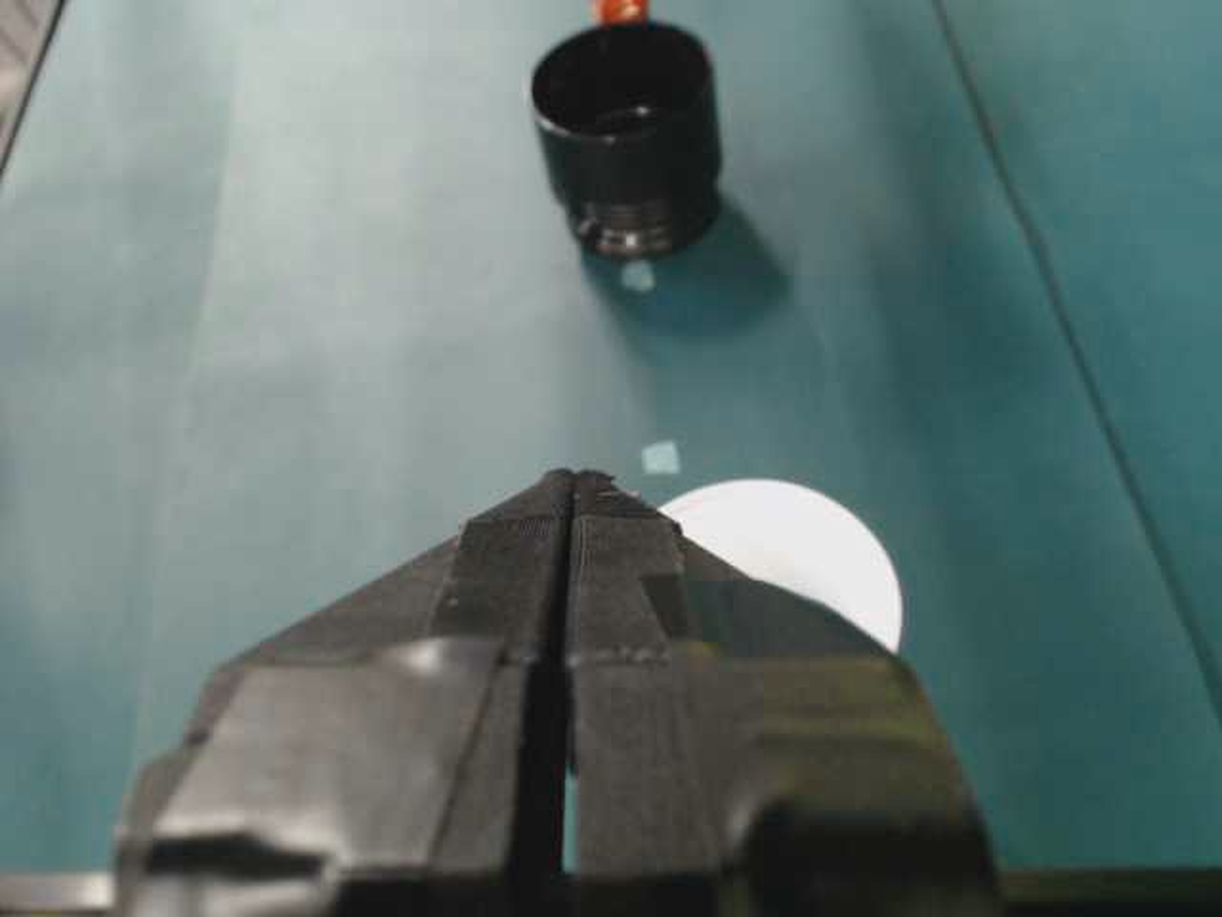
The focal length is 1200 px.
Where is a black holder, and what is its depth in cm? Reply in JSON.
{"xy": [625, 106], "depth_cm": 51.5}
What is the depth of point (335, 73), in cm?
60.4
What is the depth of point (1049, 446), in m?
0.407
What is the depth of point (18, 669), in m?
0.415
